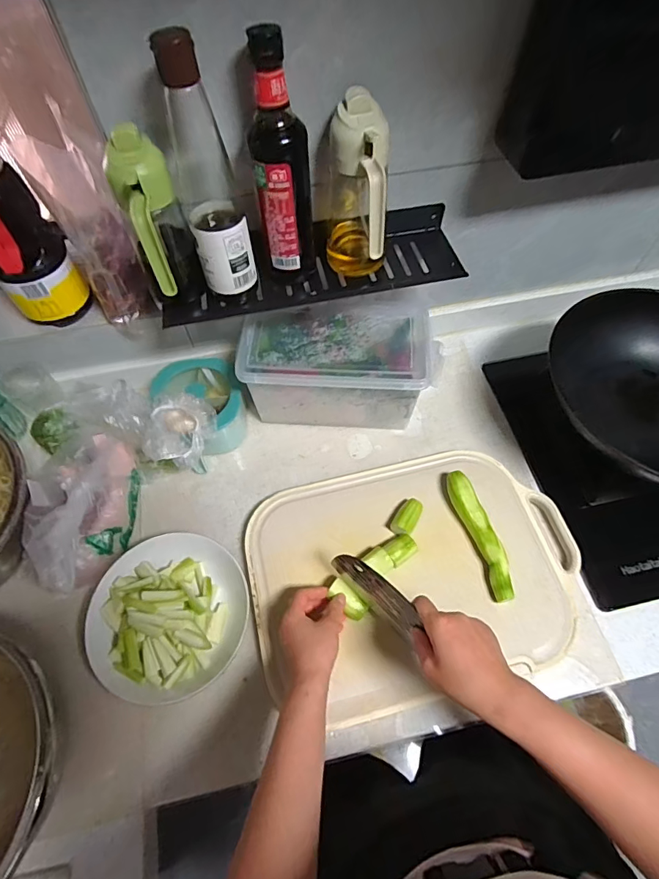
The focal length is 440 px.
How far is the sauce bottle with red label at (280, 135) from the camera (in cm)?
48.9
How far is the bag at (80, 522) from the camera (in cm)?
61.9
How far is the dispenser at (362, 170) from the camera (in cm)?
52.3
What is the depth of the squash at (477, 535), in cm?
61.6
